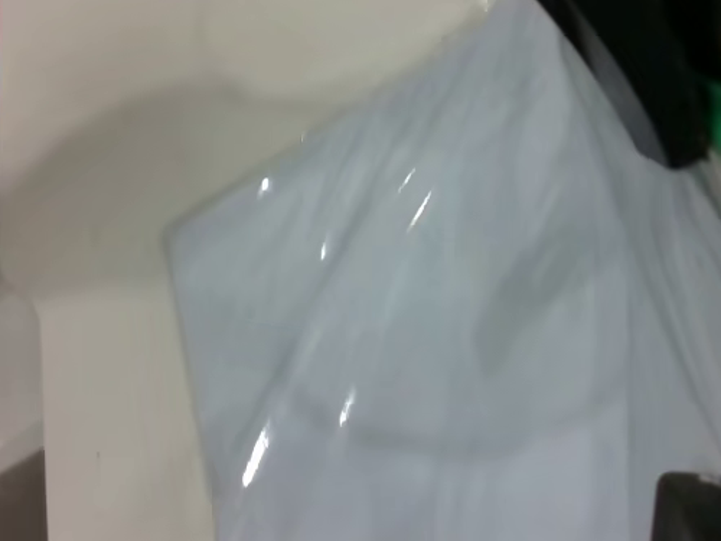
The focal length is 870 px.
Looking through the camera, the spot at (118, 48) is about 20.2 in away.
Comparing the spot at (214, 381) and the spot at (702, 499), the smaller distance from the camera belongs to the spot at (702, 499).
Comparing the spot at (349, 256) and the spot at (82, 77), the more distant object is the spot at (82, 77).
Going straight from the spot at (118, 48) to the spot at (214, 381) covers 10.0 in.
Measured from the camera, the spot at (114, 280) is 16.1 in away.
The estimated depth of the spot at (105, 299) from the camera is 15.9 in.
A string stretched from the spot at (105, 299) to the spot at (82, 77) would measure 6.9 in.
